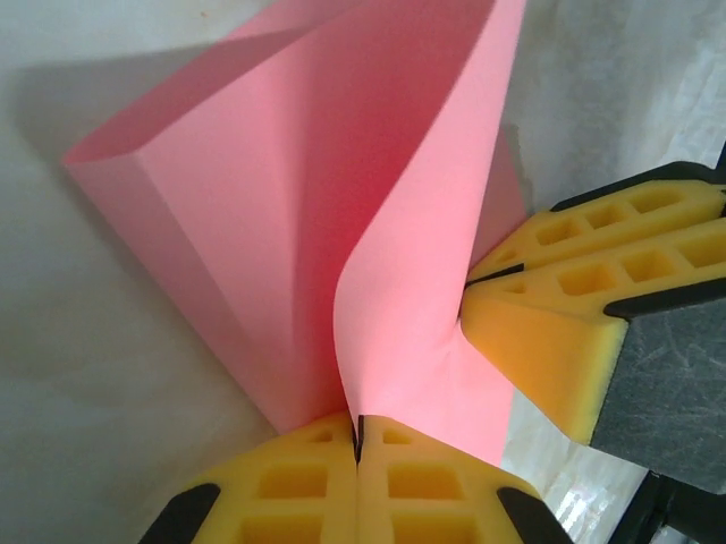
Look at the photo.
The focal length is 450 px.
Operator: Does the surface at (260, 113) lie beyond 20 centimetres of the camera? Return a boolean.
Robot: false
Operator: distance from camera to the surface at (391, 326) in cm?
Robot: approx. 9.0 centimetres
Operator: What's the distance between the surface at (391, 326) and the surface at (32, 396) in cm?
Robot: approx. 6.0 centimetres
